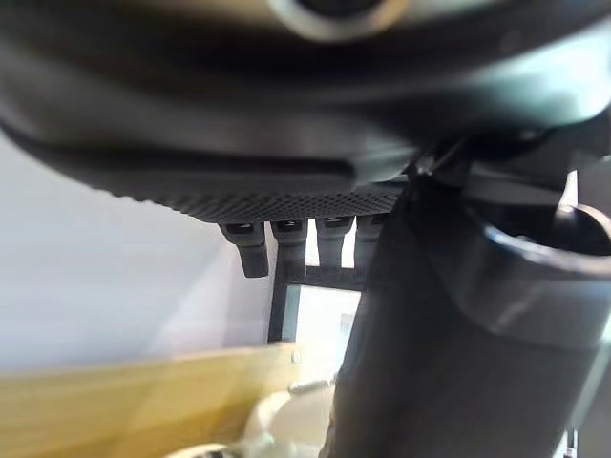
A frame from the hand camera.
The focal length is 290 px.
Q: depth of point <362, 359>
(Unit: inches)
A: 3.3
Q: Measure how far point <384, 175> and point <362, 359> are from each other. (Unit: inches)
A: 2.0
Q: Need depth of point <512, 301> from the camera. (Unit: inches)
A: 2.4
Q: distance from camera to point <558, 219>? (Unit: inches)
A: 2.5
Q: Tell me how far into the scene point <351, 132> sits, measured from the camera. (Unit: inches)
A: 2.2
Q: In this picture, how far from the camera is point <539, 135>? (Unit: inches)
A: 2.3
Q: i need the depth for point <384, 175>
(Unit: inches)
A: 2.7
